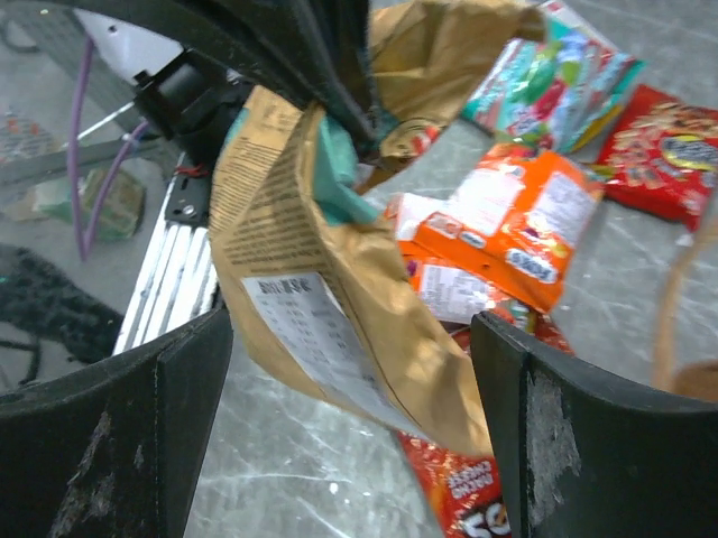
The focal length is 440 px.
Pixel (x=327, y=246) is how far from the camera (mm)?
Looks like 134 millimetres.

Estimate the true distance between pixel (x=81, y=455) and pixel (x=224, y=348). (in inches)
2.8 inches

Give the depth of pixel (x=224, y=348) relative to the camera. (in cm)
It's about 14.3 centimetres away.

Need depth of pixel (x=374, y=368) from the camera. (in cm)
I'd say 15.0 centimetres.

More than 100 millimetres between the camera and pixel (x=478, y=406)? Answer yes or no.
yes

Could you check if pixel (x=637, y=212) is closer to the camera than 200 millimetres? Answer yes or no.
no

